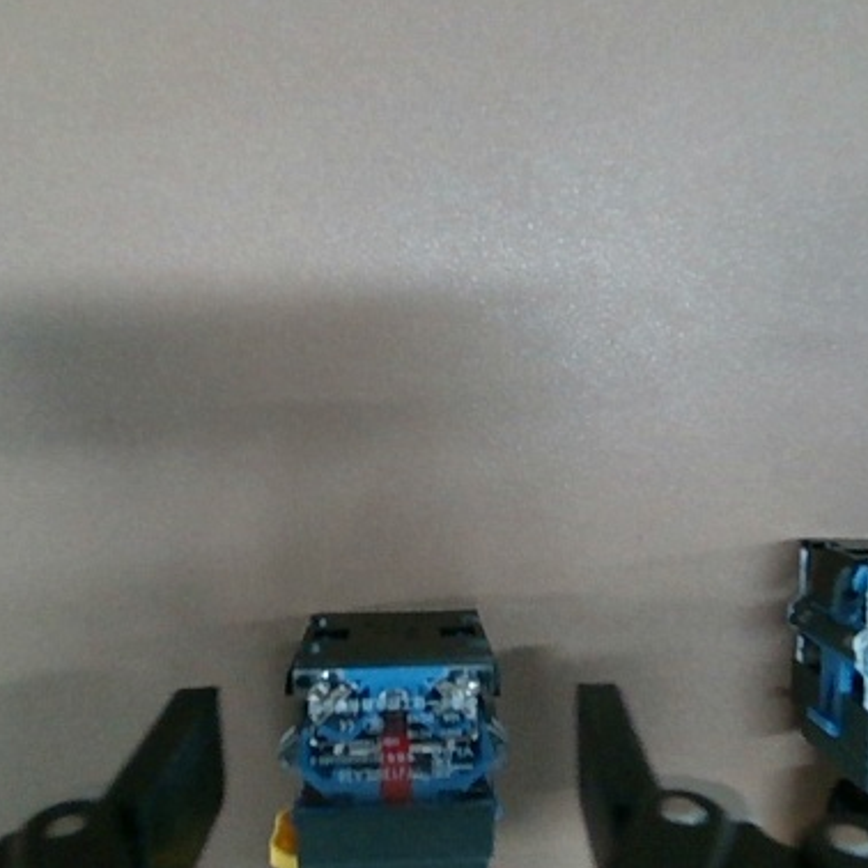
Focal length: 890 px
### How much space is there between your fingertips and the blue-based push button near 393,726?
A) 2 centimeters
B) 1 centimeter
A)

